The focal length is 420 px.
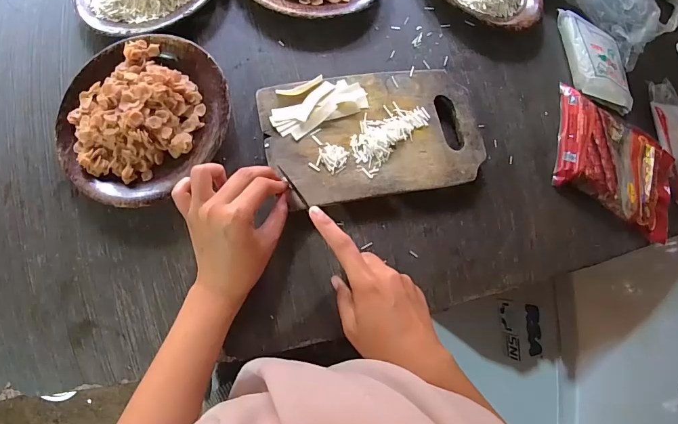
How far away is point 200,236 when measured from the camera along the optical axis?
0.35m

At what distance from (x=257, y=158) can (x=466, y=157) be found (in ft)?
0.73

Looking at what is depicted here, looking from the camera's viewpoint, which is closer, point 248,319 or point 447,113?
point 248,319

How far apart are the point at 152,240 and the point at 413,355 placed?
0.27 m

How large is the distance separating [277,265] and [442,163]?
8.06 inches

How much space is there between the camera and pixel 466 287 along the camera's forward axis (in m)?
0.45

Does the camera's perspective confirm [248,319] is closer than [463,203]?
Yes

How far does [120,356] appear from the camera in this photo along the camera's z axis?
369mm

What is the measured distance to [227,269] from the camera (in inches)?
13.57

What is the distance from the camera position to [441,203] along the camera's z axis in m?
0.45

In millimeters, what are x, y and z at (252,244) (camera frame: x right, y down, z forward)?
(-73, 27, 346)

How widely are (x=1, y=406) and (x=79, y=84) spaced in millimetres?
1507

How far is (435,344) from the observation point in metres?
0.33

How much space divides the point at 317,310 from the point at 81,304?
252mm

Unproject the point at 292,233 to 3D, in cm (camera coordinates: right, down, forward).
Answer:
(-4.7, 2.1, 41.4)

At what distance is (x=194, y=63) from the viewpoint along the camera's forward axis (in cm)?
39.9

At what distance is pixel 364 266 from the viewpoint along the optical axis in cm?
34.7

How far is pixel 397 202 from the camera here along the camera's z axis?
44.2 centimetres

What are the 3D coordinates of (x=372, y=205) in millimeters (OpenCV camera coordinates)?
(35, -7, 435)

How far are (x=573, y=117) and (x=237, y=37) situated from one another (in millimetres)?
433
